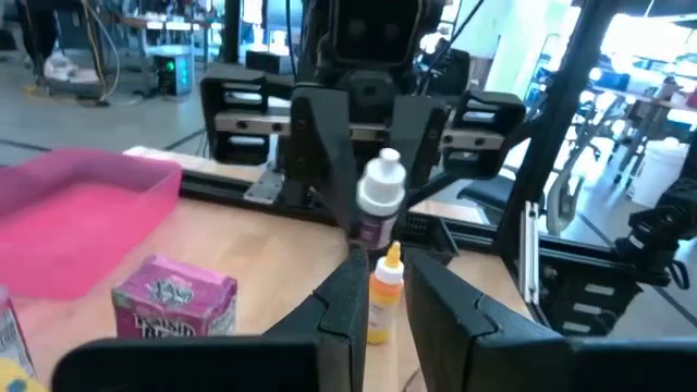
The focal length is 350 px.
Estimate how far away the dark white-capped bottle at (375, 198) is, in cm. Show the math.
Actual size ≈ 1.8 cm
Edges: (357, 198), (403, 198)
Size in pixels = 403 - 357 = 46 px
Depth = focal length * actual size / size in pixels = 350 * 1.8 / 46 = 13.7 cm
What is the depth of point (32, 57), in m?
3.642
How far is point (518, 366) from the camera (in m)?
0.045
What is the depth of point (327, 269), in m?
0.481
